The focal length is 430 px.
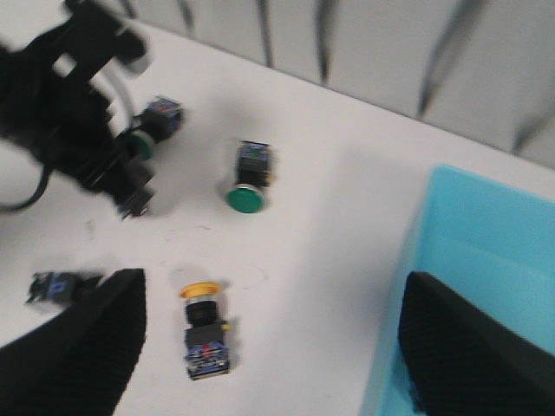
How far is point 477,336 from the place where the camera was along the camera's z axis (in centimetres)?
8.5

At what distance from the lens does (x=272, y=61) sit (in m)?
0.566

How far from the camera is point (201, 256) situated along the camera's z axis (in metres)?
0.436

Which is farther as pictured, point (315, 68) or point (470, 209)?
point (315, 68)

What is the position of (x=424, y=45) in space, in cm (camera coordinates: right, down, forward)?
(15.2, -15.5, 43.7)

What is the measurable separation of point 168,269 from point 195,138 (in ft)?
0.549

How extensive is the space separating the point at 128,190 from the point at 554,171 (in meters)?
0.477

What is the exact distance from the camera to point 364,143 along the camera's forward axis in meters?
0.518

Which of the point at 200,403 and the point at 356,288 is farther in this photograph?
the point at 356,288

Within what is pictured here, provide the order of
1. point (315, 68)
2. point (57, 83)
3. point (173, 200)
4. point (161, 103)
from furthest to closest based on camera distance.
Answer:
point (315, 68) → point (161, 103) → point (173, 200) → point (57, 83)

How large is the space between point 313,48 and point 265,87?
84mm

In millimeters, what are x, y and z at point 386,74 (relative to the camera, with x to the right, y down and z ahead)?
(128, -142, 494)

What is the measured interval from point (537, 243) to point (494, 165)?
0.426 feet

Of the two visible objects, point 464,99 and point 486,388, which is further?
point 464,99

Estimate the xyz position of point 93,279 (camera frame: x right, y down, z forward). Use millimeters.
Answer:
(-161, 73, 382)

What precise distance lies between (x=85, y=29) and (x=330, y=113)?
0.327 m

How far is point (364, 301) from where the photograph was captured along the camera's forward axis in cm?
42.1

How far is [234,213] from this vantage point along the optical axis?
0.463m

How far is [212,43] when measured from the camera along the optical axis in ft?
1.937

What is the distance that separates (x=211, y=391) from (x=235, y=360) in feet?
0.106

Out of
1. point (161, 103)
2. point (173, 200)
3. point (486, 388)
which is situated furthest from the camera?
point (161, 103)

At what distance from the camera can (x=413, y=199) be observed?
48.2 cm

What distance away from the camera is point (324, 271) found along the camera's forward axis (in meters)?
0.434
